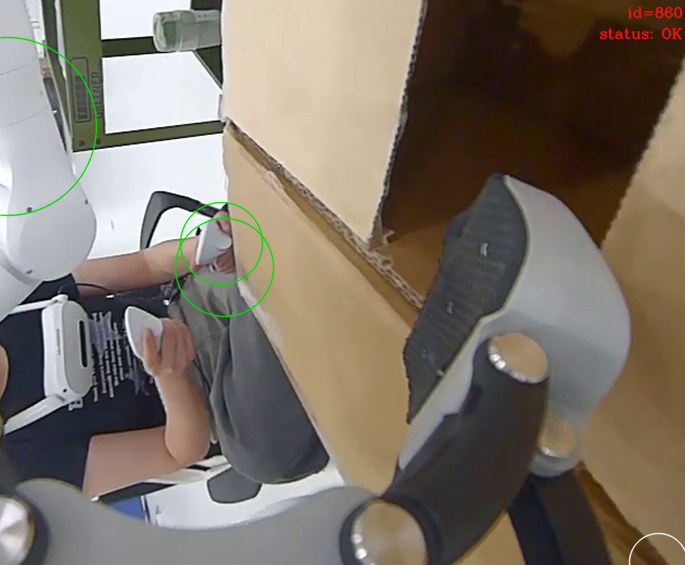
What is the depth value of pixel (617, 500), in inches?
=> 5.2
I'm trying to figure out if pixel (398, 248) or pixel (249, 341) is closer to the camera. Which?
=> pixel (398, 248)
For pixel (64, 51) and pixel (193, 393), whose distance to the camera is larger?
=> pixel (193, 393)
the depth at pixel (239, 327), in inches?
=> 26.3
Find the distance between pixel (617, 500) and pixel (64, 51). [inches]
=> 28.1
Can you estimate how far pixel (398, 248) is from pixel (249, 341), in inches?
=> 18.9
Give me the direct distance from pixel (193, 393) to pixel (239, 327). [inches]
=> 10.2
